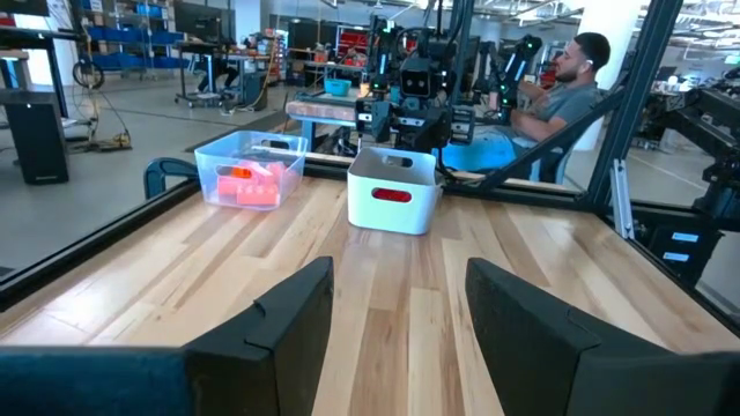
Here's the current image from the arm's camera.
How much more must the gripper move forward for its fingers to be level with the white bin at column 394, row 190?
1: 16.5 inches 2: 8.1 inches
1
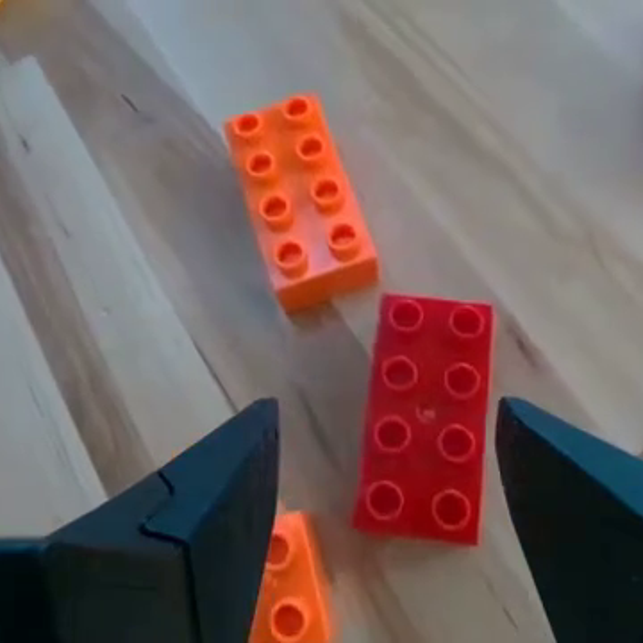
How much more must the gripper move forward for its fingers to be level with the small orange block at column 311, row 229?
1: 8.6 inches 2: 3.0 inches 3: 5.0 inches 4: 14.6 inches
2
